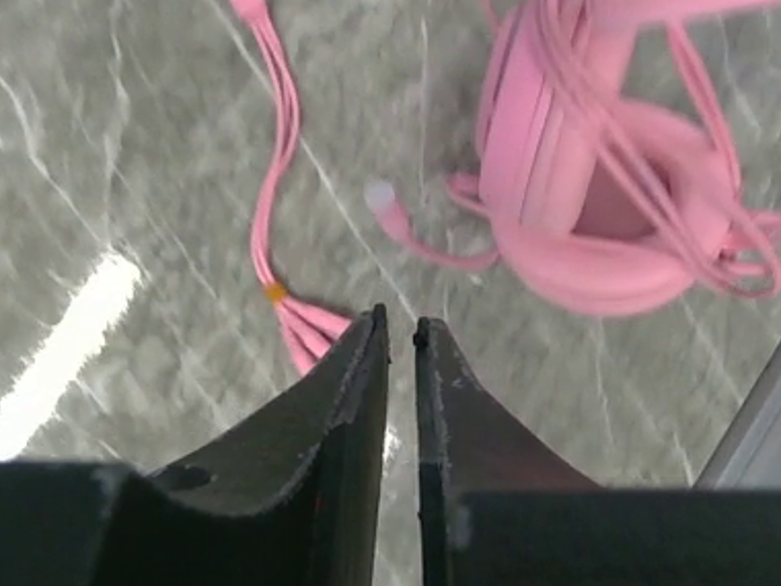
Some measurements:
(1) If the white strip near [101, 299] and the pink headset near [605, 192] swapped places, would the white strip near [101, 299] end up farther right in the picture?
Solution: yes
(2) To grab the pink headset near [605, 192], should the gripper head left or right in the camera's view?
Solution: right
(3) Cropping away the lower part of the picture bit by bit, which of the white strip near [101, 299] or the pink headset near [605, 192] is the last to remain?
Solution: the pink headset
